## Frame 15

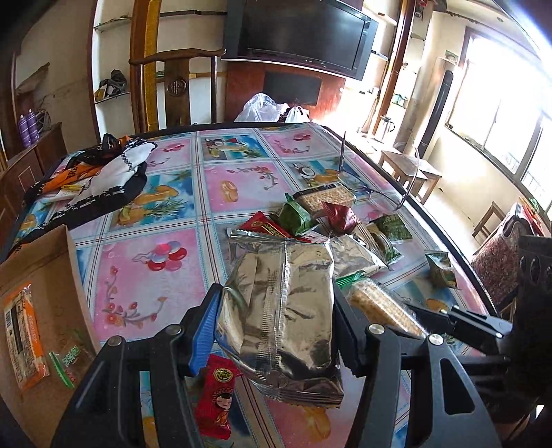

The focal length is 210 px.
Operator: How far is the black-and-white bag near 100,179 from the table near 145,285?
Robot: About 20.0 cm apart.
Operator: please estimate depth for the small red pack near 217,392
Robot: Depth: 11.8 cm.
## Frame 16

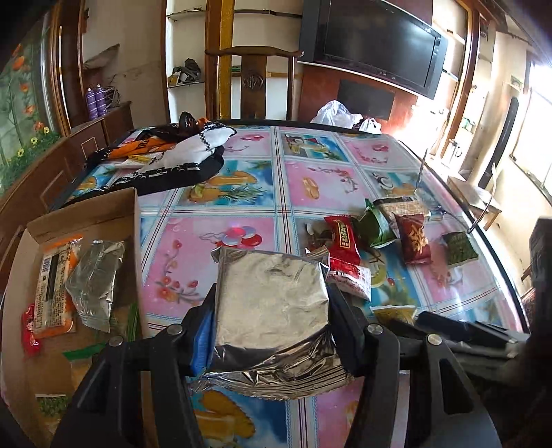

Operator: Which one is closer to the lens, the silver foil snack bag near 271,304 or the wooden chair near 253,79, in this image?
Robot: the silver foil snack bag
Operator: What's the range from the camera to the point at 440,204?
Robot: That's 29.7 cm.
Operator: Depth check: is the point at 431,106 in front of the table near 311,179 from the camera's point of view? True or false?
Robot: False.
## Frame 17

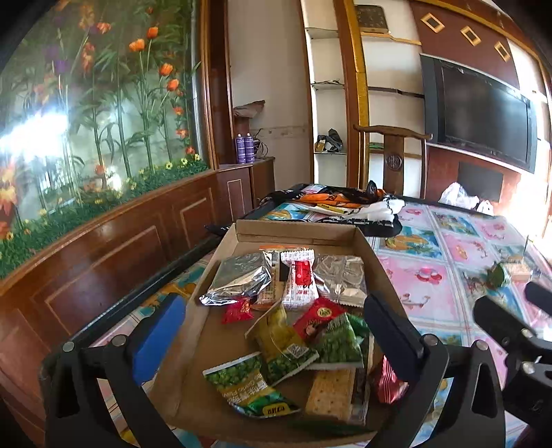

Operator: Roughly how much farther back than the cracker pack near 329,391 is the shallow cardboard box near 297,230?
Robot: My estimate is 22.3 cm.
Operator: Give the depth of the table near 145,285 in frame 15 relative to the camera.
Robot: 18.2 cm or so.
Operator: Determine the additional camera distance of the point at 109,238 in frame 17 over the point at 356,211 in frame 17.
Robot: The point at 109,238 in frame 17 is 28.6 cm farther back.
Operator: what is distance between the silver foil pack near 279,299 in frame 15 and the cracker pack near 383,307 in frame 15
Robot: 8.6 cm or so.
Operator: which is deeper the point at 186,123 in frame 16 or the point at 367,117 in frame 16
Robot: I'd go with the point at 367,117 in frame 16.
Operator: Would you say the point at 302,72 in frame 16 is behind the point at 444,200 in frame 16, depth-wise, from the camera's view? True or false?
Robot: True.
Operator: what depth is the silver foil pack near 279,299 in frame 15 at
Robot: About 10.1 cm from the camera.
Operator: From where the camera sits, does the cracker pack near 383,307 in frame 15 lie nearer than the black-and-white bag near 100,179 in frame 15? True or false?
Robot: True.
